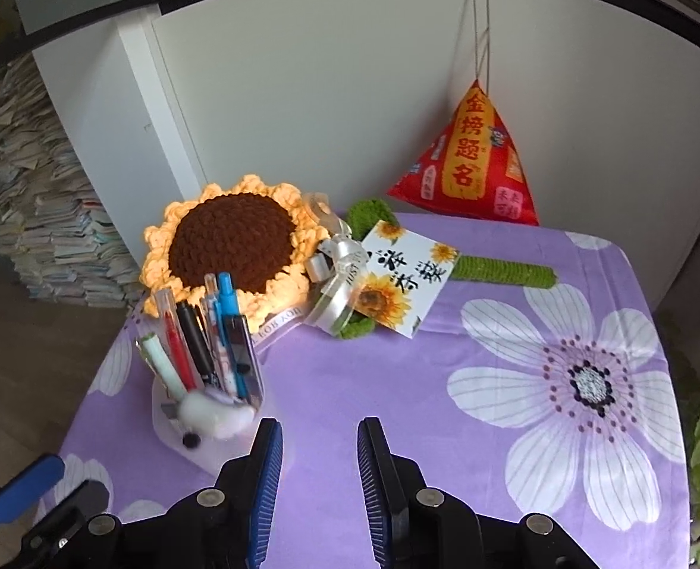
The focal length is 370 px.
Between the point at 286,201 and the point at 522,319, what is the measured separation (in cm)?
27.4

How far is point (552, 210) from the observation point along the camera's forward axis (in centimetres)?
60.5

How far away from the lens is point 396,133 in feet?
1.868

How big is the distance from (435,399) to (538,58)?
0.514 meters

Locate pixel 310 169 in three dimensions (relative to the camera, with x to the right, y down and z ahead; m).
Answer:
(-0.069, -0.212, 0.645)

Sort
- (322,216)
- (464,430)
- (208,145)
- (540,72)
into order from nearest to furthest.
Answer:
(464,430)
(322,216)
(540,72)
(208,145)

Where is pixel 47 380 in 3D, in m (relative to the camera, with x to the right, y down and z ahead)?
(-1.059, 0.299, 0.928)

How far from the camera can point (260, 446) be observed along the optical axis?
9.6cm

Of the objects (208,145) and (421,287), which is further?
(208,145)

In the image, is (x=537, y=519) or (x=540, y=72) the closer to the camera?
(x=537, y=519)

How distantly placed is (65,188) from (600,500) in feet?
3.938

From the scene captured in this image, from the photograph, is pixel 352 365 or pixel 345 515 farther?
pixel 352 365

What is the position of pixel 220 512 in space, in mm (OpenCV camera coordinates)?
(-28, 49, 65)

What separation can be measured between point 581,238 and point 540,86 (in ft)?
0.843

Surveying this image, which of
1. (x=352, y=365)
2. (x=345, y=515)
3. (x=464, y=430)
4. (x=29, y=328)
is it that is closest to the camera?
(x=345, y=515)

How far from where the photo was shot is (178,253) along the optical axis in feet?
1.087

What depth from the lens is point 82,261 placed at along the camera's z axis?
979 mm

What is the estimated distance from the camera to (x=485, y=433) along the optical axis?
25.0cm

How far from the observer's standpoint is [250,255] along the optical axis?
0.323 metres

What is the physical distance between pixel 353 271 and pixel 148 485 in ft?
0.821

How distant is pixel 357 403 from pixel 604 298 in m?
0.289

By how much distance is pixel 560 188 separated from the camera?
0.571 m

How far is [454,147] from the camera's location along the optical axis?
462 millimetres
